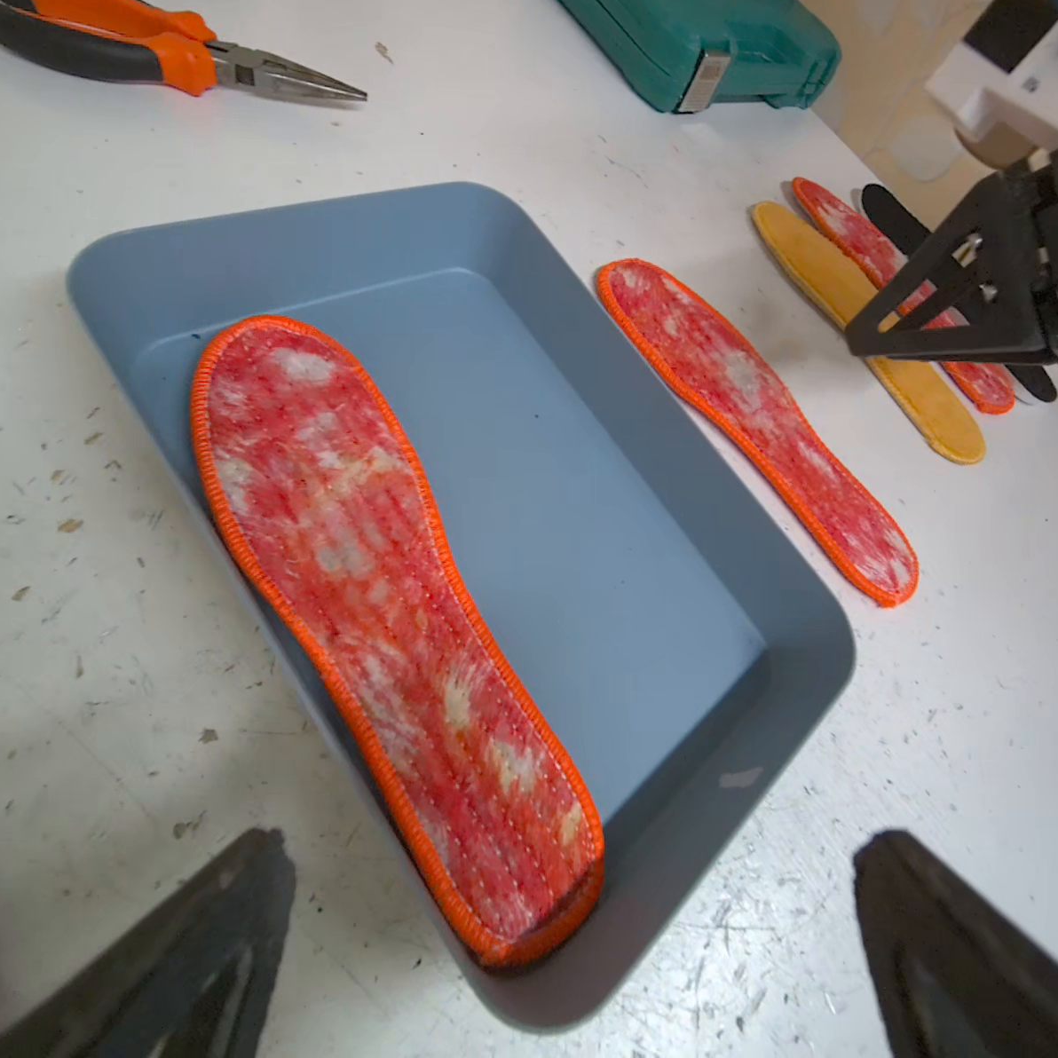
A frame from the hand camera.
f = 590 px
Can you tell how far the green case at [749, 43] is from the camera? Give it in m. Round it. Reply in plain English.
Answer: The green case at [749, 43] appears at a camera distance of 0.49m.
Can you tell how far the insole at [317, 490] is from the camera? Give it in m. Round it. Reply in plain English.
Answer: The insole at [317, 490] appears at a camera distance of 0.22m.
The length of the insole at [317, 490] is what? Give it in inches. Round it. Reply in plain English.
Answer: The overall length of the insole at [317, 490] works out to 9in.
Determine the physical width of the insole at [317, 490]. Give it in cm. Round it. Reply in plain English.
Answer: To fit around the insole at [317, 490], the fingers should spread 5cm.
